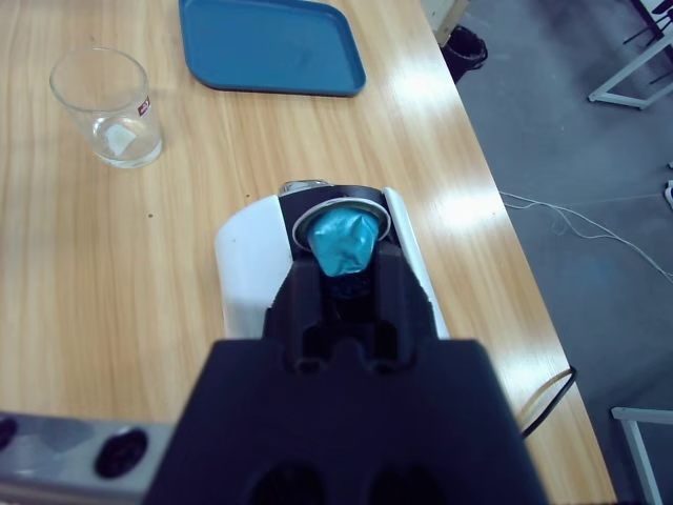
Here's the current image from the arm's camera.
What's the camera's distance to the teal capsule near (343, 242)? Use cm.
10.7 cm
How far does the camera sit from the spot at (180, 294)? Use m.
0.298 m
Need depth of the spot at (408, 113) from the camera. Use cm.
46.1 cm
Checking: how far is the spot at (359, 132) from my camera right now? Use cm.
42.3 cm
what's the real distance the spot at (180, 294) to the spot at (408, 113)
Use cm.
39.3 cm
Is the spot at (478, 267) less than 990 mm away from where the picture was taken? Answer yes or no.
yes
